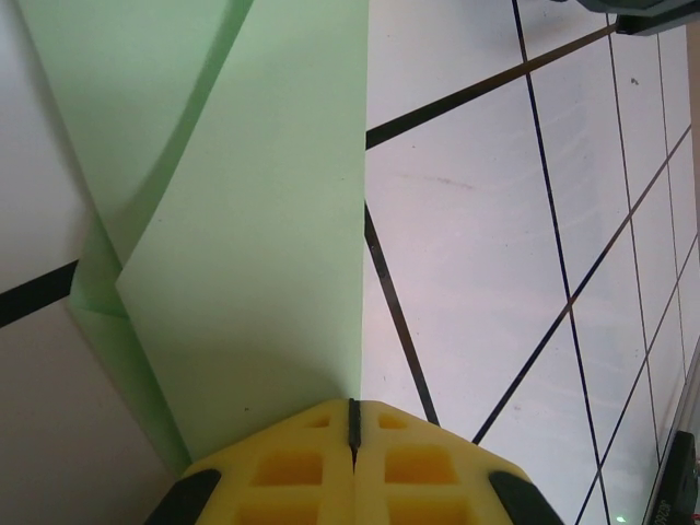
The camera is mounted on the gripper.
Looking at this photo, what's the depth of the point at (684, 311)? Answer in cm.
36.0 cm
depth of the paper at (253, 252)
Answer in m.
0.080 m
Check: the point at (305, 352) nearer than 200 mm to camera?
yes
